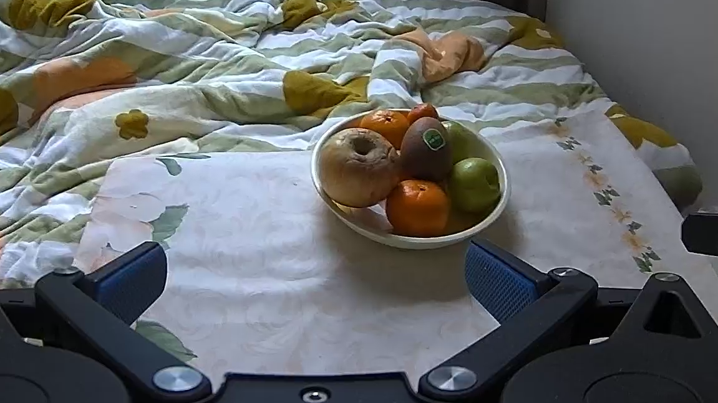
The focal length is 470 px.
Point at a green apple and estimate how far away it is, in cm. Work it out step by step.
Pixel: (471, 184)
Opposite edges: (473, 157), (473, 213)
Size in the image = 213 − 157 = 56 px
True size ≈ 5.3 cm
Distance = focal length × true size / size in the image = 470 × 5.3 / 56 = 44.5 cm
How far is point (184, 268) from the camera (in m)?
0.390
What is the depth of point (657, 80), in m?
0.924
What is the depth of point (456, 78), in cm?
102.5
